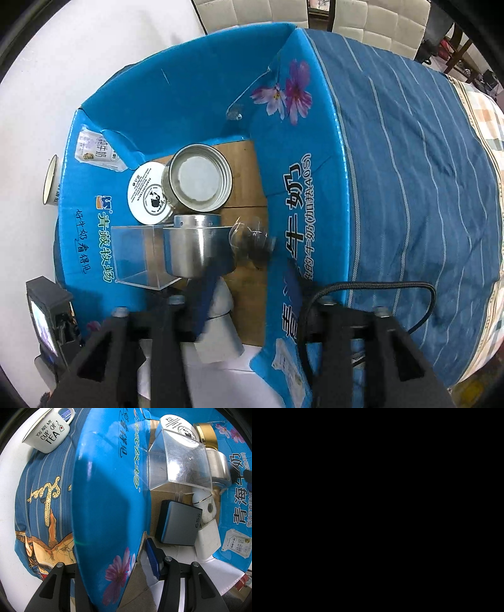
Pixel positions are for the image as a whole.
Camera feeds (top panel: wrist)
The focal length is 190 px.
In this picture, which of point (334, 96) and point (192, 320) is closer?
point (192, 320)

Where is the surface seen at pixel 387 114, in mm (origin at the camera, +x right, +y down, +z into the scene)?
(183, -131, 190)

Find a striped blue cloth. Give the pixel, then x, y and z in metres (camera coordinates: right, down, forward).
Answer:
(409, 173), at (0.200, -0.049, 0.182)

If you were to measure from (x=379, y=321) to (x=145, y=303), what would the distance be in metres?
0.273

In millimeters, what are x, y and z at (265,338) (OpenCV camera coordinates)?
(16, 153, 199)

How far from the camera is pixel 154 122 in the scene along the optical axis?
183mm

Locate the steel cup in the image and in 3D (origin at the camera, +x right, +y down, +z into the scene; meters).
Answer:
[199,248], at (-0.044, 0.030, 0.153)

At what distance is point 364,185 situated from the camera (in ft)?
0.630

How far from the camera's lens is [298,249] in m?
0.137

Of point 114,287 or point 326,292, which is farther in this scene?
point 114,287

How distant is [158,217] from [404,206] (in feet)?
0.914

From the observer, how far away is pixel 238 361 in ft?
0.622

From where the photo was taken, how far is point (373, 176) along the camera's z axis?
0.626 ft

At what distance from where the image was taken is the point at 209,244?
15.6cm

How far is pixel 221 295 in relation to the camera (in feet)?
0.636

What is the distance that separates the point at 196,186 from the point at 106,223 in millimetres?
135

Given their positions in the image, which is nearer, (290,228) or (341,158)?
(341,158)

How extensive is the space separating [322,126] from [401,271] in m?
0.205

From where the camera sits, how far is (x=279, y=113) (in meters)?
0.146
